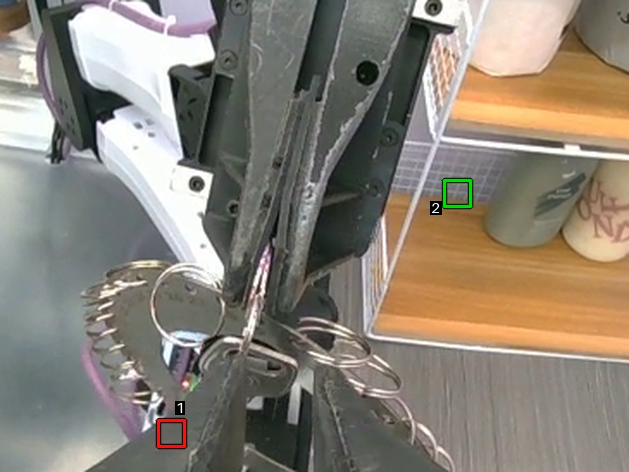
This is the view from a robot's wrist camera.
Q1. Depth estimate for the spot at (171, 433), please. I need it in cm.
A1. 9.7cm

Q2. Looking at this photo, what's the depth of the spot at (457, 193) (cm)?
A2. 76.0cm

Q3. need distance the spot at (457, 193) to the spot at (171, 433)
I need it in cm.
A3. 69.0cm

